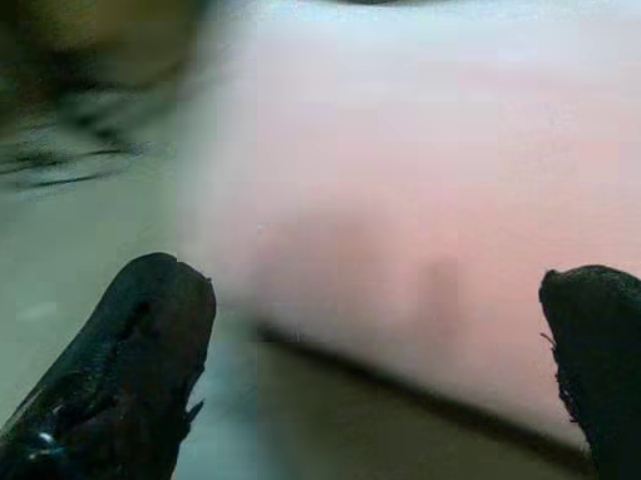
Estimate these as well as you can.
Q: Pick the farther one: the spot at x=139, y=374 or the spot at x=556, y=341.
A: The spot at x=556, y=341.
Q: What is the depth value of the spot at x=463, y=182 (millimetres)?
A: 271 mm.
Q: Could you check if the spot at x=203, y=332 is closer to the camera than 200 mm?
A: Yes.
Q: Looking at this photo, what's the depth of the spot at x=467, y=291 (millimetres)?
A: 266 mm.
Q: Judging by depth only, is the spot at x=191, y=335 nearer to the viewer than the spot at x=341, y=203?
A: Yes.
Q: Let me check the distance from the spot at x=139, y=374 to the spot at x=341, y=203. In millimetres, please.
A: 246 mm.
